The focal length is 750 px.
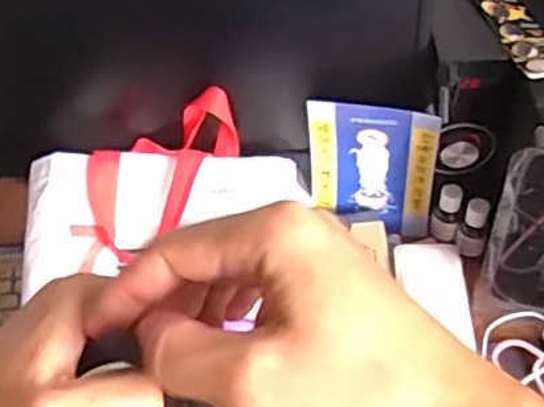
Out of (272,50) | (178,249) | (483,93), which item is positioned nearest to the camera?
(178,249)

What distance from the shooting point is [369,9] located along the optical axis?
849mm

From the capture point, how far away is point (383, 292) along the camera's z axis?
242mm

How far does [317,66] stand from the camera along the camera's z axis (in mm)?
900

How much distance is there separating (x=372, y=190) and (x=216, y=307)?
61.1cm

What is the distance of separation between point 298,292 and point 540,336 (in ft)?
2.168

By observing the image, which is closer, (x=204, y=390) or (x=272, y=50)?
(x=204, y=390)

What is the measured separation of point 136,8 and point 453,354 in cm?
76.6

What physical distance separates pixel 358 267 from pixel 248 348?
45 mm

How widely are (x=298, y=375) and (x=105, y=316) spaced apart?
0.085 meters

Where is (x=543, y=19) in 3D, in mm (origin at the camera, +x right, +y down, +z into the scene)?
(293, -200, 811)

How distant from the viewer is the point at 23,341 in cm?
27.5

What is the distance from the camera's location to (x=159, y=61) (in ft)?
3.066

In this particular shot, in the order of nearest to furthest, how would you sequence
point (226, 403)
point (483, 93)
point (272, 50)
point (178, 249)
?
point (226, 403), point (178, 249), point (483, 93), point (272, 50)

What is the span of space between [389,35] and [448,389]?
2.200ft

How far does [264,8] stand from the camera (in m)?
0.888

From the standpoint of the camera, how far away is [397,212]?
90.4cm

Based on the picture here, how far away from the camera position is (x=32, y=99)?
99.3 centimetres

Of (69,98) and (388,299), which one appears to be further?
(69,98)

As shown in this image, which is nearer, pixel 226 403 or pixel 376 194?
pixel 226 403

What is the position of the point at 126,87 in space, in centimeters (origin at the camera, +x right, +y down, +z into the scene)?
(-18.5, -14.7, 95.2)

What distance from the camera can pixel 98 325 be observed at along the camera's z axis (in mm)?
275

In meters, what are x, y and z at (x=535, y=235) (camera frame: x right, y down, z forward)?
(0.319, 0.039, 0.909)
